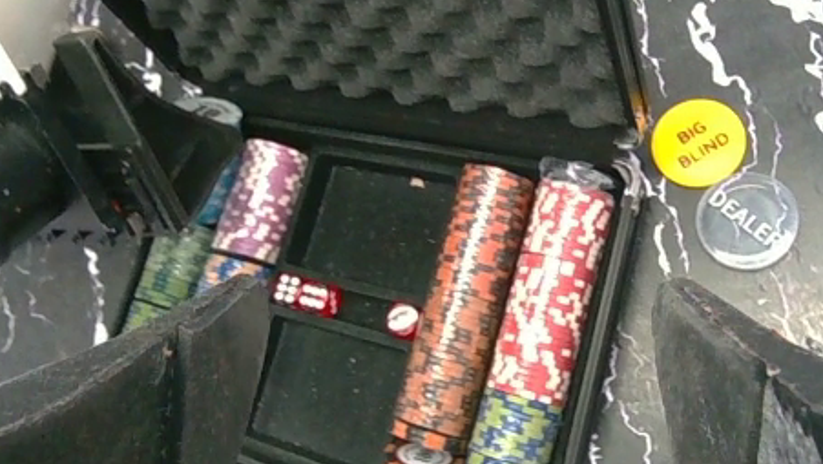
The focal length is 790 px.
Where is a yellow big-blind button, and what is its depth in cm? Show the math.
Pixel: (701, 128)
Opposite edges: (699, 99), (699, 187)
Apparent size = 187 - 99 = 88 px
Real size ≈ 4.8 cm
Depth = focal length · real size / apparent size = 790 · 4.8 / 88 = 43.1 cm
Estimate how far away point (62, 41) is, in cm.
33.4
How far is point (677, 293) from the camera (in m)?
0.132
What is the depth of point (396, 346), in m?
0.425
